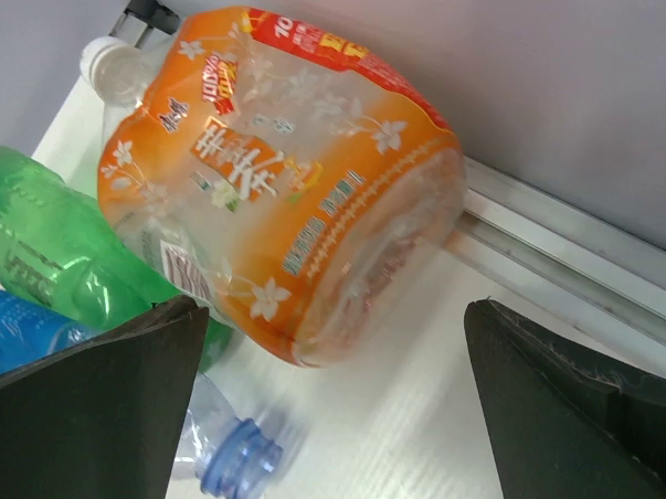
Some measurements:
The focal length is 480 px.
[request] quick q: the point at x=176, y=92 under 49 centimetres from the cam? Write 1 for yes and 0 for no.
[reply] 1
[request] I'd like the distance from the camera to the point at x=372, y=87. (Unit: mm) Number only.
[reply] 170
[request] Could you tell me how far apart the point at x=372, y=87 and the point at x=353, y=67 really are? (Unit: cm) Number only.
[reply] 1.4
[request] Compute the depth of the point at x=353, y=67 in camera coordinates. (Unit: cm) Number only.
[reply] 17.8
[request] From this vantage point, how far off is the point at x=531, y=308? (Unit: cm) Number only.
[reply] 18.9
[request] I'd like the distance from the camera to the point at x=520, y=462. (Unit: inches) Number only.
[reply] 4.2
